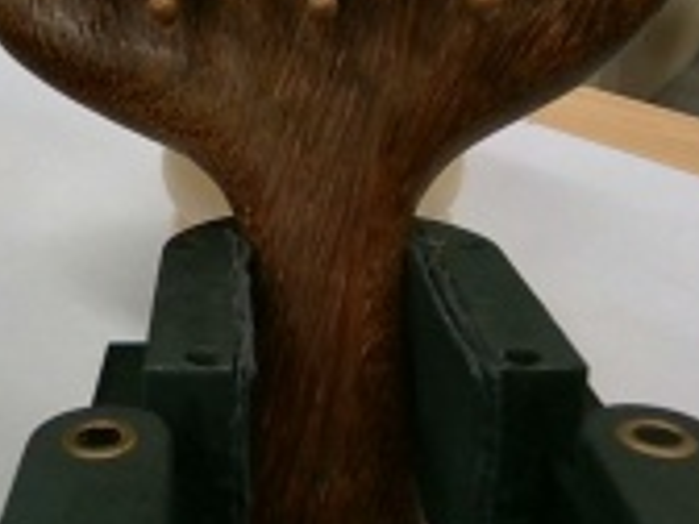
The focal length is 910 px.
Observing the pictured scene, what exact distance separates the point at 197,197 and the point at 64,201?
0.123 metres

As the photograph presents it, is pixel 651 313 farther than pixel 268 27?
Yes

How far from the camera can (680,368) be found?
0.312 metres

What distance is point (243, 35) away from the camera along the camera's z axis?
3.30 inches

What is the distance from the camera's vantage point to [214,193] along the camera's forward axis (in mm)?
279

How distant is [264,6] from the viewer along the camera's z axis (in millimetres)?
84

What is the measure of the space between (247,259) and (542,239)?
0.979 feet

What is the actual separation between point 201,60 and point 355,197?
0.063ft

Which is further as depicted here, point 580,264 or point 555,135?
point 555,135

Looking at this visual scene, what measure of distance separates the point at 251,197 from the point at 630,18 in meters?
0.042

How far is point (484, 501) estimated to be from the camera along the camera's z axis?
0.074 meters

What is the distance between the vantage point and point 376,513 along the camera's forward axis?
0.086 meters

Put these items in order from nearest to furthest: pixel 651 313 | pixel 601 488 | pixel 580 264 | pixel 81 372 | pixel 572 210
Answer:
pixel 601 488 → pixel 81 372 → pixel 651 313 → pixel 580 264 → pixel 572 210

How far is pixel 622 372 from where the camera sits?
1.011 ft

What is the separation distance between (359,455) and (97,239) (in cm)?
29.4

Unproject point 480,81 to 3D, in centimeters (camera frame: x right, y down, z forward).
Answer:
(1.2, -1.7, 8.8)

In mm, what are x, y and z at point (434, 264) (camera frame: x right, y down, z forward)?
(8, 0, 88)

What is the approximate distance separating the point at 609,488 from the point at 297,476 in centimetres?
3.0

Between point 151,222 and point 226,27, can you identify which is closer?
point 226,27

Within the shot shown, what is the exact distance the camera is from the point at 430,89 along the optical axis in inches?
3.40

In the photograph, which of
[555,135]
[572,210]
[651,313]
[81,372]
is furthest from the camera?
[555,135]

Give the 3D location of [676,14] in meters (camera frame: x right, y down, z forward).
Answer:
(0.621, -0.478, 1.808)

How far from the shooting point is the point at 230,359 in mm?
69
